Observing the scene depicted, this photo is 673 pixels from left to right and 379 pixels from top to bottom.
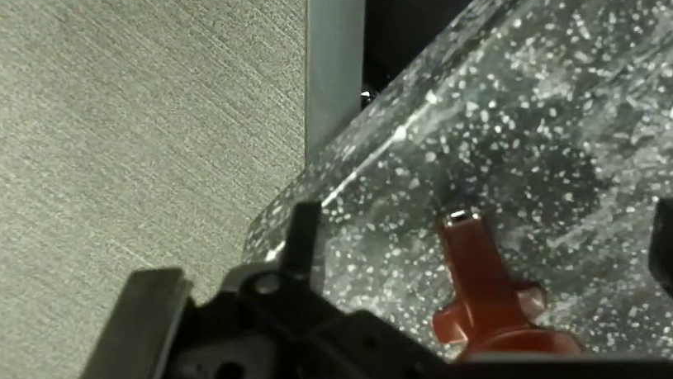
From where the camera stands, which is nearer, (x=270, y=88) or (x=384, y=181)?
(x=384, y=181)

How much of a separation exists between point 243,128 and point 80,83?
0.888 ft

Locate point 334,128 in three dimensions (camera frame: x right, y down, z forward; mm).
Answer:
(-1, -24, 234)

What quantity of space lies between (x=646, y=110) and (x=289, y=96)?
0.906 meters

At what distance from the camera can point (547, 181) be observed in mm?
180

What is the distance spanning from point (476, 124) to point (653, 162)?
5.6cm

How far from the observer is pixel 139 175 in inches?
43.70

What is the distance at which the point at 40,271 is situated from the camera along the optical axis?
1194 millimetres

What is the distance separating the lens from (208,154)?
109.4cm

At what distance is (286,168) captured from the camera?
3.628 feet

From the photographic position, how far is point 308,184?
0.688ft

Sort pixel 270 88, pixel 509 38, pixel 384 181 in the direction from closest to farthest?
pixel 509 38 < pixel 384 181 < pixel 270 88

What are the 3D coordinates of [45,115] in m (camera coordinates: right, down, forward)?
(-0.486, -0.126, 1.055)

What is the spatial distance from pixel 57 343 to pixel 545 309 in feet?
4.162

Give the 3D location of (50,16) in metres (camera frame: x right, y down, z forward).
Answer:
(-0.447, -0.274, 0.981)

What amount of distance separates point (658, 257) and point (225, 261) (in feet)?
3.576

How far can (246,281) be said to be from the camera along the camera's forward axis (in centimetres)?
11.6

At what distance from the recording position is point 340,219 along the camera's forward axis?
19.5 centimetres

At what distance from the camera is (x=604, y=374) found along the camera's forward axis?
3.66 inches

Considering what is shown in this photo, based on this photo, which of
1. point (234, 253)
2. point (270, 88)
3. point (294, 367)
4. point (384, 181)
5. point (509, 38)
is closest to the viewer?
point (294, 367)

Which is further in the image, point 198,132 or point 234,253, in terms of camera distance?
point 234,253

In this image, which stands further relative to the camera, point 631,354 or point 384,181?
point 631,354

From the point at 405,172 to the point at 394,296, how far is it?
0.046 meters
